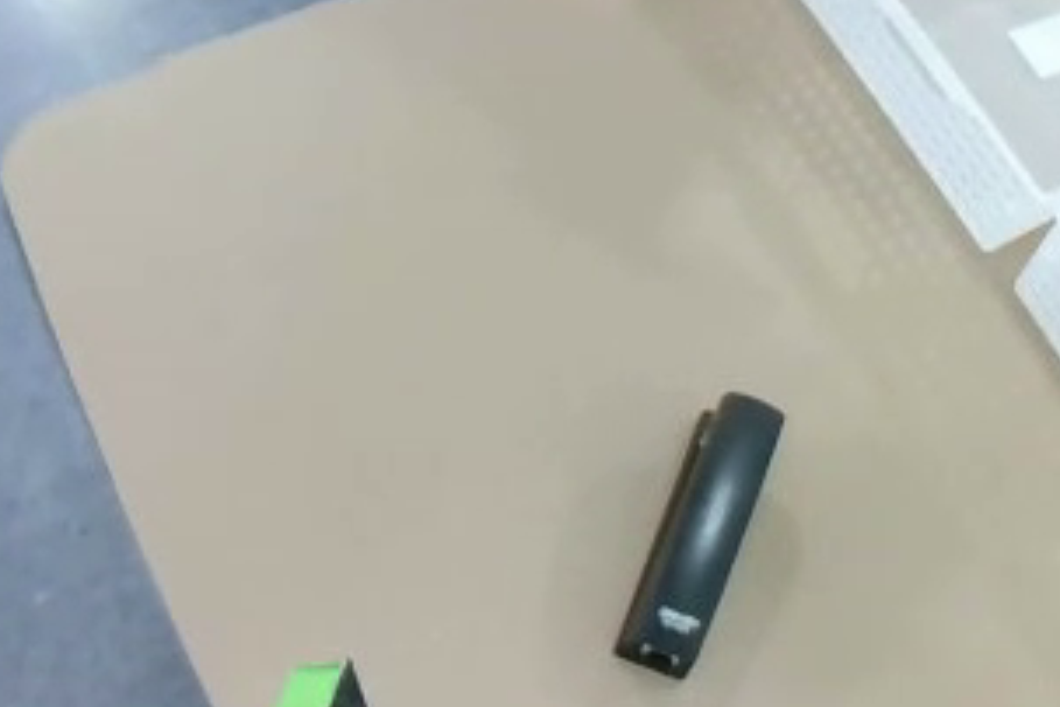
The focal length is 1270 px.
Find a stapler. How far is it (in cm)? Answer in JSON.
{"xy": [697, 533], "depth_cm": 51.1}
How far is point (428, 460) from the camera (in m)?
0.546
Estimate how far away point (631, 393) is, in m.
0.577
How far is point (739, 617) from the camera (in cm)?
54.0
